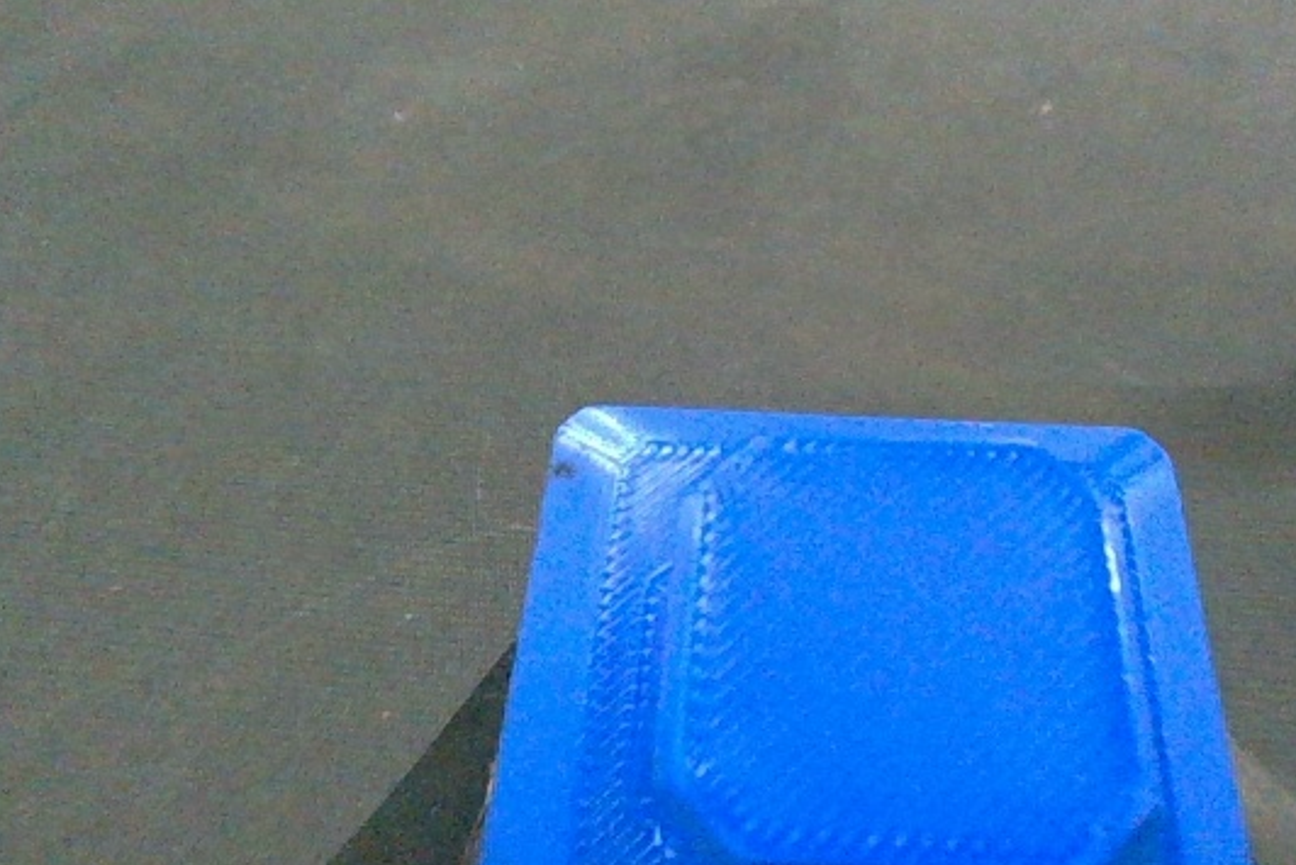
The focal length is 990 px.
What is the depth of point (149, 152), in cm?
46.4
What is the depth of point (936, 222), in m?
0.382
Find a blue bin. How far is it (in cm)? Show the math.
Pixel: (863, 702)
Edge pixels: (512, 690), (1216, 690)
Span in pixels = 1216 - 512 = 704 px
True span ≈ 4.5 cm
Distance = focal length * true span / span in pixels = 990 * 4.5 / 704 = 6.3 cm
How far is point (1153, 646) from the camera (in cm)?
6.3
